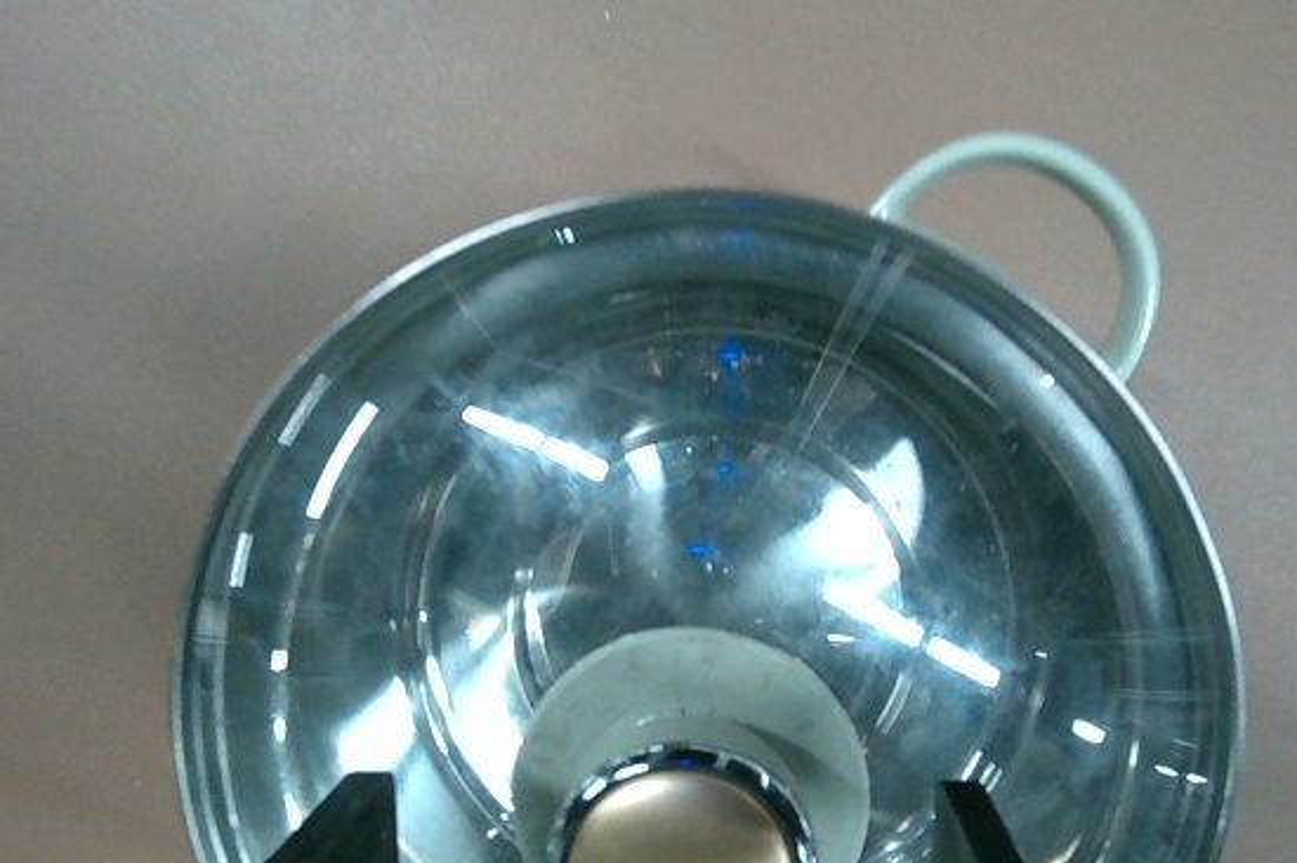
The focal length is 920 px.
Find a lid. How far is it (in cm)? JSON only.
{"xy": [767, 423], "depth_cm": 28.0}
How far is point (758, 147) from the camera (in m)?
0.320
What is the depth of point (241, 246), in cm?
32.8
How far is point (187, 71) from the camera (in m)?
0.321
